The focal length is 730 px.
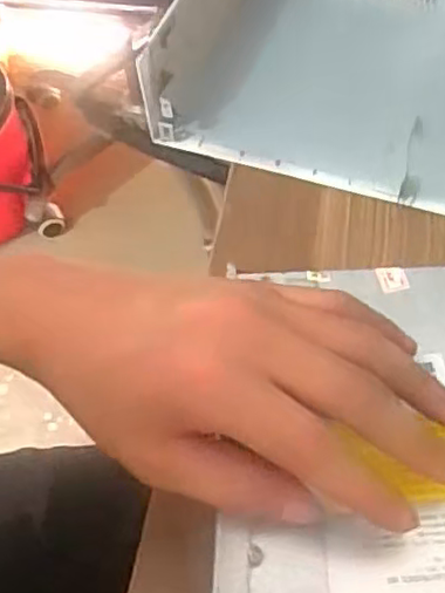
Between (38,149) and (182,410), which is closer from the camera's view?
(182,410)

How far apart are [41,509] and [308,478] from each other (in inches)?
11.73

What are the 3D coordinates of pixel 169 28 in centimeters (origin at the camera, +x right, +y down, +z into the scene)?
(-3.2, -16.1, 43.7)

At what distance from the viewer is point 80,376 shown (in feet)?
0.87

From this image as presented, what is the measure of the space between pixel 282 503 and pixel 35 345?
0.343 feet

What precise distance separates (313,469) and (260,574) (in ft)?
0.16

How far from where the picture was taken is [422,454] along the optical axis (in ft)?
0.82

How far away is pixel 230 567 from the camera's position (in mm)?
263

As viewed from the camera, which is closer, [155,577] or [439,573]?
[439,573]

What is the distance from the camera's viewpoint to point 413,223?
0.44 meters

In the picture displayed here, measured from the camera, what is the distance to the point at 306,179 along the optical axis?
17.91 inches

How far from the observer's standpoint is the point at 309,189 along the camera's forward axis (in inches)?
17.54

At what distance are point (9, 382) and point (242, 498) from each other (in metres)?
0.96

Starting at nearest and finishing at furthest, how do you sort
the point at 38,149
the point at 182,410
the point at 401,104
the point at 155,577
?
the point at 182,410 → the point at 155,577 → the point at 401,104 → the point at 38,149

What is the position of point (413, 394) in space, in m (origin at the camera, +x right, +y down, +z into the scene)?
(0.069, 0.035, 0.262)

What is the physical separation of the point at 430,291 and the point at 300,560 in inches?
4.94

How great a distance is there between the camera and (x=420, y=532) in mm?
264

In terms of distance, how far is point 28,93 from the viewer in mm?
1421

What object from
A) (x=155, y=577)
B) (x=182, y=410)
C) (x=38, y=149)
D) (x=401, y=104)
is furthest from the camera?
(x=38, y=149)

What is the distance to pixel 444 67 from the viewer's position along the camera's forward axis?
1.699 feet

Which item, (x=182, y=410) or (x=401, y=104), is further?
(x=401, y=104)

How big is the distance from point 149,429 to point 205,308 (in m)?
0.04

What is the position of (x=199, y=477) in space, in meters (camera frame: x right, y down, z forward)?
(-0.007, 0.061, 0.257)
